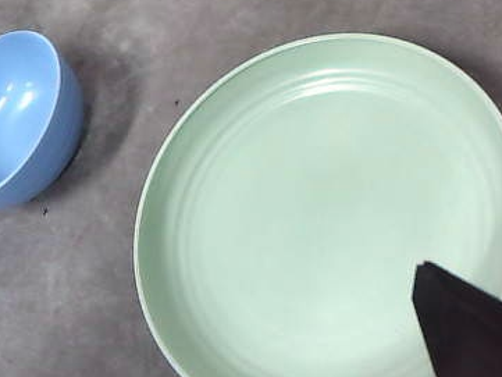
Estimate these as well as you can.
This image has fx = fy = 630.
* **required lateral move for the green plate located at (346, 159):** right
* **measured fingertip distance to the blue bowl located at (0, 131) (centimeters):** 40
